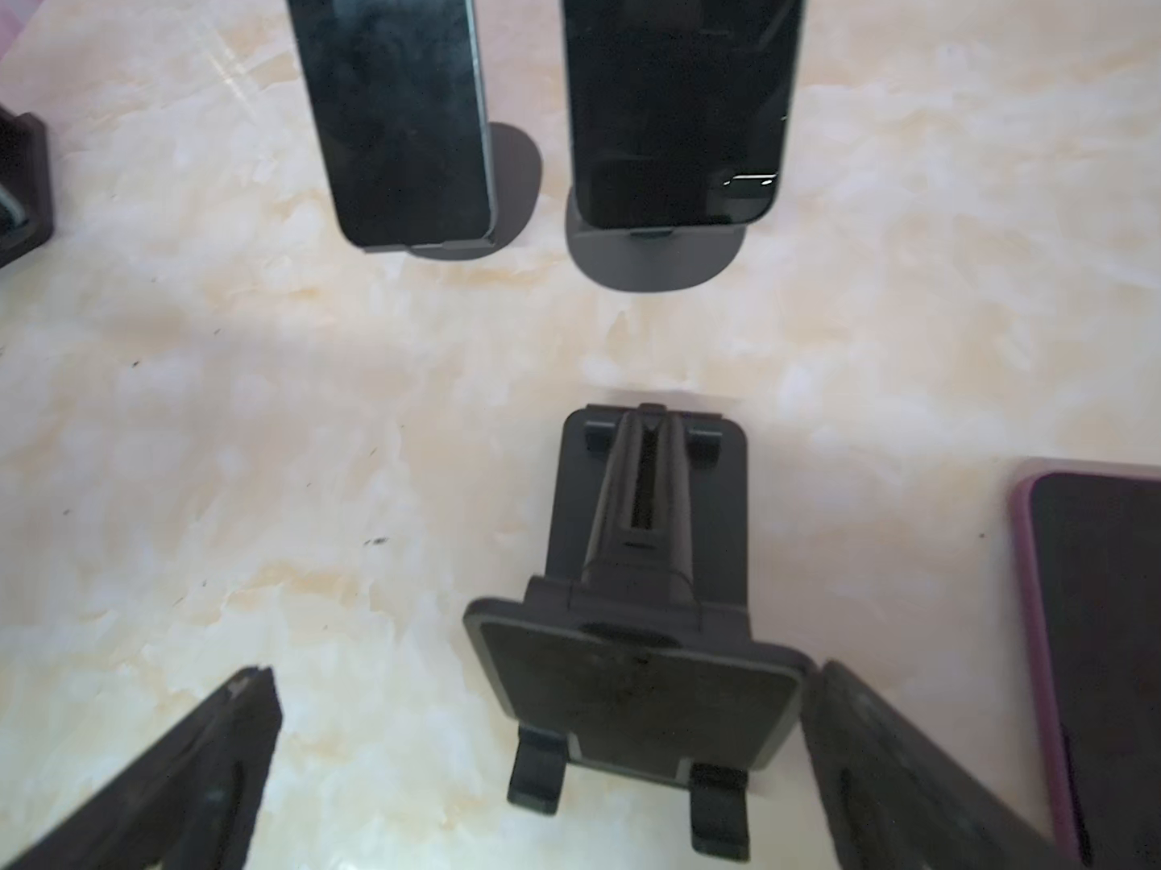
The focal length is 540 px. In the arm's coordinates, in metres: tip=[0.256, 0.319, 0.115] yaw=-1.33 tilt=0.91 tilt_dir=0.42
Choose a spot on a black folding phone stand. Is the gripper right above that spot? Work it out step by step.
Black folding phone stand: at (639, 686)
Spot straight below the gripper: (557, 687)
Offset right in the picture: about 0.017 m
Offset up in the picture: about 0.000 m
Picture right, in the arm's axes = (cos(yaw), sin(yaw)) = (cos(-1.33), sin(-1.33)) = (0.238, -0.971)
Picture up, in the arm's axes = (-sin(yaw), cos(yaw)) = (0.971, 0.238)
Move = offset right * picture right + offset up * picture up = 0.017 * (0.238, -0.971) + 0.000 * (0.971, 0.238) = (0.004, -0.017) m
New position = tip + move = (0.256, 0.319) + (0.004, -0.017) = (0.260, 0.302) m
Distance to move = sqrt(0.004^2 + (-0.017)^2) = 0.017 m
Lined up (within 0.02 m)? 0.017 < 0.02, so yes
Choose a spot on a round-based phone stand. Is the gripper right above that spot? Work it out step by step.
Round-based phone stand: at (628, 260)
Spot straight below the gripper: (557, 687)
Offset right in the picture: about 0.023 m
Offset up in the picture: about 0.157 m
Picture right, in the arm's axes = (cos(yaw), sin(yaw)) = (cos(-1.33), sin(-1.33)) = (0.238, -0.971)
Picture up, in the arm's axes = (-sin(yaw), cos(yaw)) = (0.971, 0.238)
Move = offset right * picture right + offset up * picture up = 0.023 * (0.238, -0.971) + 0.157 * (0.971, 0.238) = (0.158, 0.015) m
New position = tip + move = (0.256, 0.319) + (0.158, 0.015) = (0.414, 0.334) m
Distance to move = sqrt(0.158^2 + 0.015^2) = 0.159 m
Lined up (within 0.02 m)? 0.159 >= 0.02, so no
